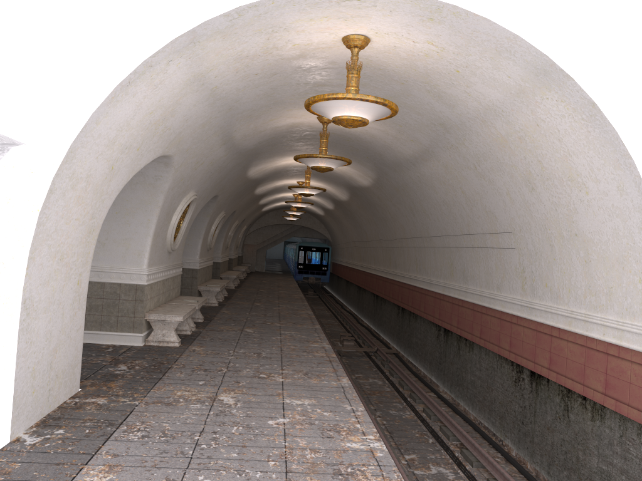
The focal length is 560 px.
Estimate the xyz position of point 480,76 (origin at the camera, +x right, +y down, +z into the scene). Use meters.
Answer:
(1.70, -1.76, 5.94)

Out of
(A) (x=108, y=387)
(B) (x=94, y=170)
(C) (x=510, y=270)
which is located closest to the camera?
(B) (x=94, y=170)

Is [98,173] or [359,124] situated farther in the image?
[359,124]

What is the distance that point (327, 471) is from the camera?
14.3ft

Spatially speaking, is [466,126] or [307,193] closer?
[466,126]

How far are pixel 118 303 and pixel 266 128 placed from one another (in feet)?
12.7

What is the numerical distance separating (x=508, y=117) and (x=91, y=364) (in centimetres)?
610

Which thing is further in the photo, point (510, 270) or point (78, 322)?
point (510, 270)

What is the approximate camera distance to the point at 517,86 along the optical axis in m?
5.65

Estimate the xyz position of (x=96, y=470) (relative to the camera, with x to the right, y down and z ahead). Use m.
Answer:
(-1.64, 1.69, 4.08)

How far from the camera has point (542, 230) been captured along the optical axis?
7126mm

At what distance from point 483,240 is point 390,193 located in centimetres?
473

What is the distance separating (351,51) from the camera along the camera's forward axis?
19.5ft

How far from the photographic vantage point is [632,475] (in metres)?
5.50

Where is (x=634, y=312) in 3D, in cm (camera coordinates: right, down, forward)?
(308, 71, 547)

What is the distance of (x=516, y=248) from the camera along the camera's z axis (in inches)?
316

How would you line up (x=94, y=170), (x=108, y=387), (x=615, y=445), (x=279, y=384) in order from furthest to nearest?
(x=279, y=384), (x=108, y=387), (x=615, y=445), (x=94, y=170)

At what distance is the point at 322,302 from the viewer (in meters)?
29.6

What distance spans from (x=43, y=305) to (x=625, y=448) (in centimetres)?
581

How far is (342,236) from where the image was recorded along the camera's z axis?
27837mm

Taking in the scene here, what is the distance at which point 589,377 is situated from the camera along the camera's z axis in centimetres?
618

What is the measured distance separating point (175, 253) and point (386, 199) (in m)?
5.84

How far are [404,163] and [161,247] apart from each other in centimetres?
482
